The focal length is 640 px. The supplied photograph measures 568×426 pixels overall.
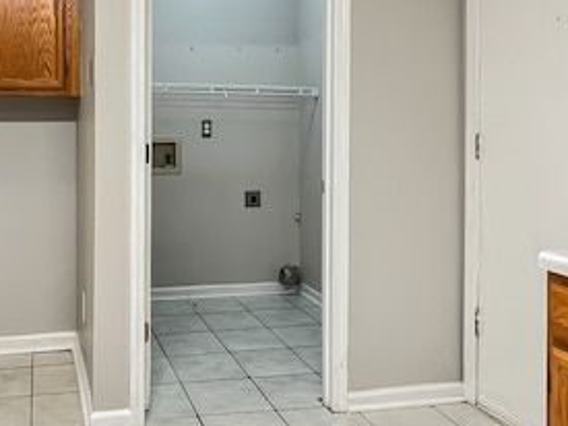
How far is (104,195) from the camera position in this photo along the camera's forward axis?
2557mm

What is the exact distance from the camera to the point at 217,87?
451 cm

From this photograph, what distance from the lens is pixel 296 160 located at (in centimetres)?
501

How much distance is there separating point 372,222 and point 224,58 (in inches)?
86.2

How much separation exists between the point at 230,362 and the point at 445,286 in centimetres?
118

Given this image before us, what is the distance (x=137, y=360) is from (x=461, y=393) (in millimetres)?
1515

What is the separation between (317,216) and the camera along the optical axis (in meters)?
4.79

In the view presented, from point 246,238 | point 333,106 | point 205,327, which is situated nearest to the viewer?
point 333,106

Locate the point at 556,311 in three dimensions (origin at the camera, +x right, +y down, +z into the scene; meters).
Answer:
(0.68, 0.24, 1.88)

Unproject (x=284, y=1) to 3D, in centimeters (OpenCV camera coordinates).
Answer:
(-1, -160, 482)

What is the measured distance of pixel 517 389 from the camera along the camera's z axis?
9.73 ft

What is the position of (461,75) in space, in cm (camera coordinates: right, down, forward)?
(78, -63, 308)

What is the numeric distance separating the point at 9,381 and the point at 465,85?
8.47ft

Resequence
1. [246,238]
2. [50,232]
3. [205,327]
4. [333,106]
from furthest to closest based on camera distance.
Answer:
[246,238]
[205,327]
[50,232]
[333,106]

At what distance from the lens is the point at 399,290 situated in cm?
311

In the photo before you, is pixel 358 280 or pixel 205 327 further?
pixel 205 327

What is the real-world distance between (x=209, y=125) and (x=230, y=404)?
229 cm

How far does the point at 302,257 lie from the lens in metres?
5.02

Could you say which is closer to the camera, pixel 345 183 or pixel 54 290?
pixel 345 183

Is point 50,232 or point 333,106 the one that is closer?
point 333,106

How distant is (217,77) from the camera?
4.68 metres

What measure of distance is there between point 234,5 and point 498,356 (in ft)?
9.68

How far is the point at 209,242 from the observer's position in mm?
4803
